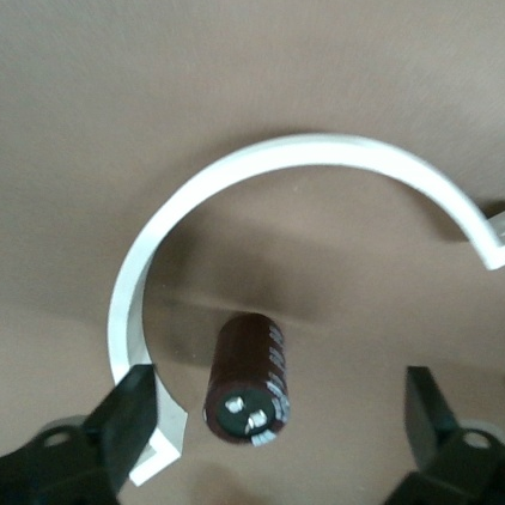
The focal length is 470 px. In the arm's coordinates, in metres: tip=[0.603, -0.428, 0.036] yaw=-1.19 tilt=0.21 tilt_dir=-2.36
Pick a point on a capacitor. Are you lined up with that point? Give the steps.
Capacitor: at (248, 379)
Where the gripper would land: (281, 398)
Error right in the picture ≈ -0.010 m
Error up in the picture ≈ 0.013 m
Picture right, in the arm's axes = (cos(yaw), sin(yaw)) = (cos(-1.19), sin(-1.19)) = (0.372, -0.928)
Picture up, in the arm's axes = (-sin(yaw), cos(yaw)) = (0.928, 0.372)
Move = error right * picture right + error up * picture up = -0.010 * (0.372, -0.928) + 0.013 * (0.928, 0.372) = (0.008, 0.014) m
New position = tip + move = (0.603, -0.428) + (0.008, 0.014) = (0.611, -0.414) m
Length of the move = sqrt(0.008^2 + 0.014^2) = 0.016 m
Lined up (within 0.02 m)? 0.016 < 0.02, so yes
